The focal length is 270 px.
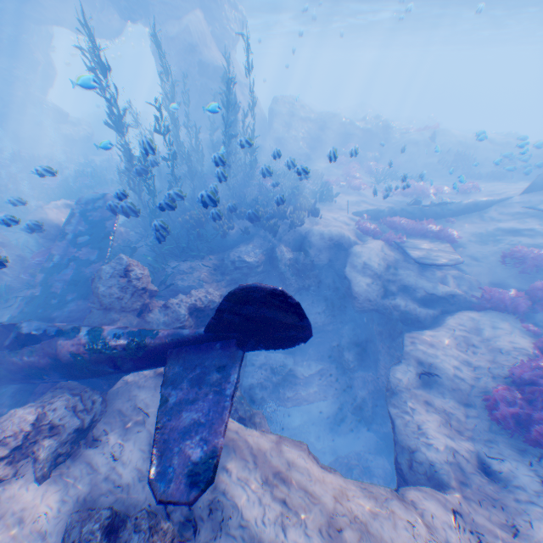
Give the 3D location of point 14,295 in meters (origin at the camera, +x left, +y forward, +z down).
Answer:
(8.71, 9.21, 0.82)

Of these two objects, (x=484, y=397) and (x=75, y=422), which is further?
(x=484, y=397)

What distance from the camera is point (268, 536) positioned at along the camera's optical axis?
3955mm

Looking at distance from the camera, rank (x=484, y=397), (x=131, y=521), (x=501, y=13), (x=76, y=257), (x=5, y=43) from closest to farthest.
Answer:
(x=131, y=521) → (x=484, y=397) → (x=76, y=257) → (x=5, y=43) → (x=501, y=13)

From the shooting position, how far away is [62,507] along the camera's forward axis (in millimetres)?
4402

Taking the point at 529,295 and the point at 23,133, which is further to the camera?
the point at 23,133

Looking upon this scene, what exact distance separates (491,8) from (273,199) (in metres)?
31.5

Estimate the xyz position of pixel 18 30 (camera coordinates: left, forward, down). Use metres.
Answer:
(18.73, 20.08, -17.79)

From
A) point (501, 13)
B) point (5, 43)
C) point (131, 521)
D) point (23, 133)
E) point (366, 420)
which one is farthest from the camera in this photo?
point (501, 13)

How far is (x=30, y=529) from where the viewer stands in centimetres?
418

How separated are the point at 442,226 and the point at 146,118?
40.8 metres

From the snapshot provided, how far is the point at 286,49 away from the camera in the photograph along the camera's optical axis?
5759 cm

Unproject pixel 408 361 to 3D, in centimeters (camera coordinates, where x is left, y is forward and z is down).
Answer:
(-425, 843, 281)

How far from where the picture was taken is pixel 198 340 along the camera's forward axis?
213 inches

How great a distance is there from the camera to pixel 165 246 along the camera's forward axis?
38.0 ft

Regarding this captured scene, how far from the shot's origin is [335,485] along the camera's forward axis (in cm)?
492

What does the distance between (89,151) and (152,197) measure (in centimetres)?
2287

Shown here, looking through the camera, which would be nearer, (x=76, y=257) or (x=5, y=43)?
(x=76, y=257)

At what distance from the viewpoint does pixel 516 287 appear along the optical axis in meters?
10.7

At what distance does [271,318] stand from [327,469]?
3.32 meters

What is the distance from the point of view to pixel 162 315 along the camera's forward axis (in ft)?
24.7

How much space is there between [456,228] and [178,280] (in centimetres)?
1385

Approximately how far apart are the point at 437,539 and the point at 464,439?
3.17 m
